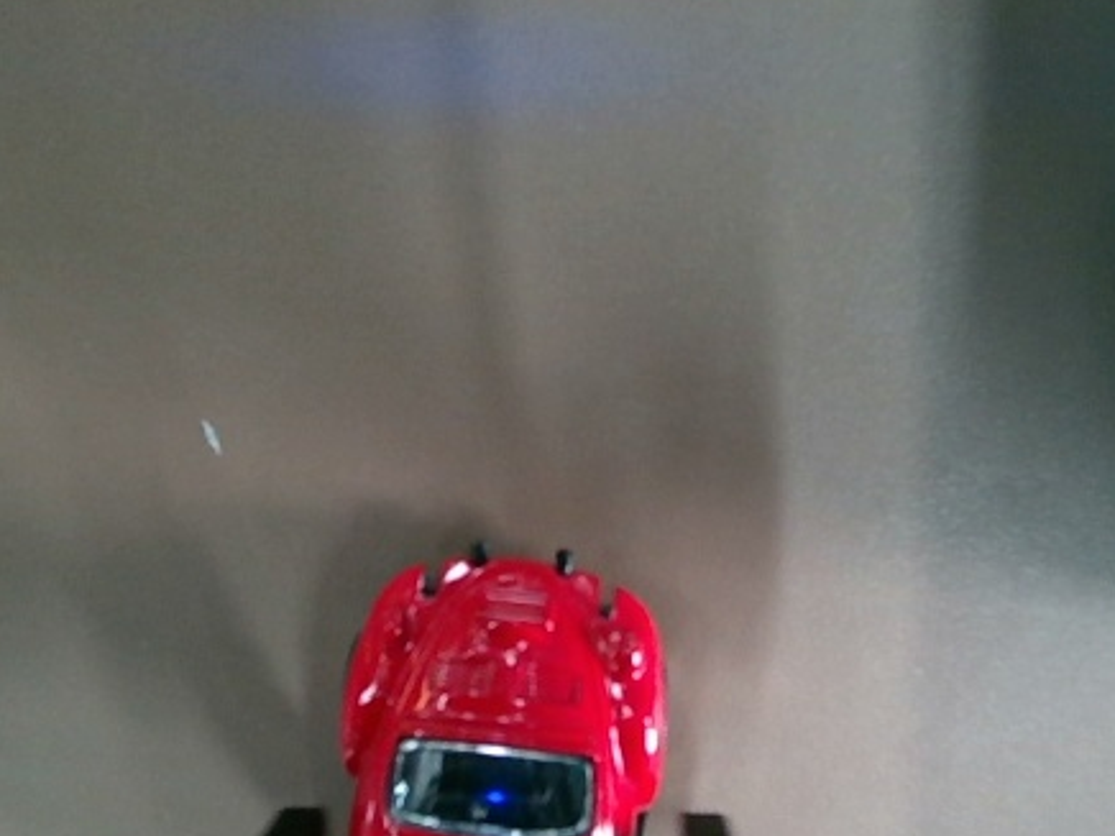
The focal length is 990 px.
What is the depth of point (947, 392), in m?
0.135
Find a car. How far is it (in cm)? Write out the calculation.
Position in the image: (502, 722)
Opposite edges: (350, 828), (639, 831)
Span in pixels = √((639 − 350)² + (831 − 828)²) = 289 px
Physical span ≈ 3.9 cm
Depth = focal length × physical span ÷ span in pixels = 990 × 3.9 ÷ 289 = 13.4 cm
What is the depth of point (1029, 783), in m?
0.158
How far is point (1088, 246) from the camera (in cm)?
12.6
